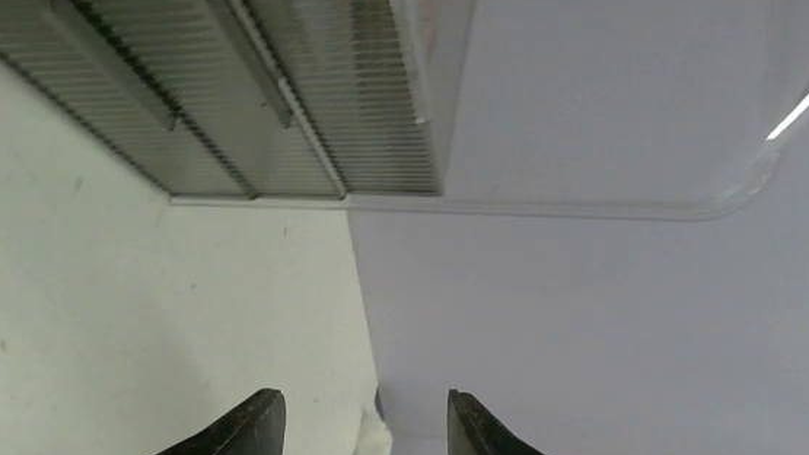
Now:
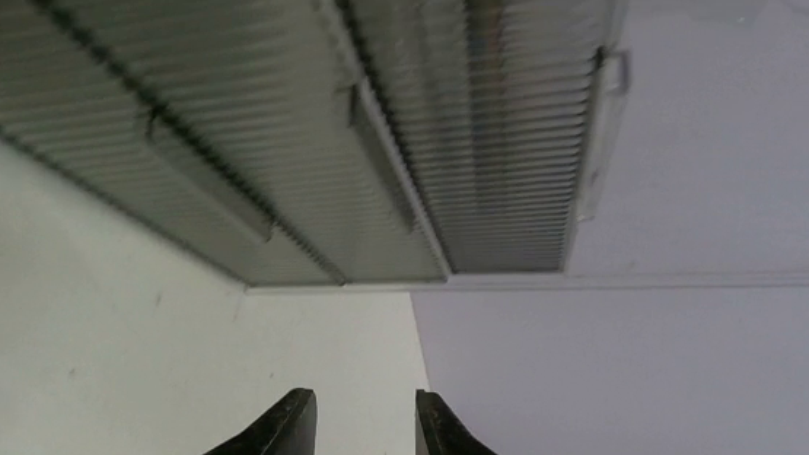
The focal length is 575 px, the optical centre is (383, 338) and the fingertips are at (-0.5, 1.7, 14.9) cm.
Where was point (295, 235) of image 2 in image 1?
[203, 137]
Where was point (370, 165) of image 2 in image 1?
[235, 52]
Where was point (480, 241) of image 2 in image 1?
[360, 154]
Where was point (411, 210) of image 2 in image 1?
[291, 113]
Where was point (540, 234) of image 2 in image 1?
[406, 147]
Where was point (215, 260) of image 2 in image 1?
[136, 162]
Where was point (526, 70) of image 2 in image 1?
out of view
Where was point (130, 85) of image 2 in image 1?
out of view
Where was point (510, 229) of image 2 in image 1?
[380, 141]
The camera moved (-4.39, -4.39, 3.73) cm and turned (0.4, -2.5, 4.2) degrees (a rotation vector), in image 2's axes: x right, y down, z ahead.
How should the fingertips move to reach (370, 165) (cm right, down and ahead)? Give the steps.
Match in image 1: (235, 52)
Lens distortion: small
With the camera's turn undone = (235, 52) rotated by (-0.4, 2.5, -4.2) degrees = (242, 71)
Parallax in x = 242 - 370 = -128 px
Pixels from centre = 242 - 383 = -141 px
Depth = (focal length * move right - pixels from centre * move ahead) / parallax = (575 * (-4.39) - (-141) * 3.73) / (-128) = (-2524.25 - (-525.93)) / (-128) = -1998.32 / (-128) = 15.6 cm
Right of the camera = (x - centre x) * depth / focal length = (370 - 383) * 15.6 / 575 = -0.4 cm
Down from the camera = (y - centre y) * depth / focal length = (165 - 338) * 15.6 / 575 = -4.7 cm
From the fingertips = (right, down, depth) - fingertips = (-0.4, -4.7, 15.6) - (-0.5, 1.7, 14.9) = (0.1, -6.4, 0.7) cm
Between the fingers? no
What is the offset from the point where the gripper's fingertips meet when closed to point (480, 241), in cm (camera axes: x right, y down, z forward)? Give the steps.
Match in image 1: (360, 154)
Lens distortion: small
With the camera's turn undone = (360, 154) rotated by (-0.4, 2.5, -4.2) degrees = (372, 160)
Parallax in x = 372 - 480 = -108 px
Pixels from centre = 372 - 383 = -11 px
Depth = (focal length * move right - pixels from centre * move ahead) / parallax = (575 * (-4.39) - (-11) * 3.73) / (-108) = (-2524.25 - (-41.03)) / (-108) = -2483.22 / (-108) = 23.0 cm
Right of the camera = (x - centre x) * depth / focal length = (480 - 383) * 23.0 / 575 = 3.9 cm
Down from the camera = (y - centre y) * depth / focal length = (241 - 338) * 23.0 / 575 = -3.9 cm
From the fingertips = (right, down, depth) - fingertips = (3.9, -3.9, 23.0) - (-0.5, 1.7, 14.9) = (4.4, -5.6, 8.1) cm
Between the fingers? no
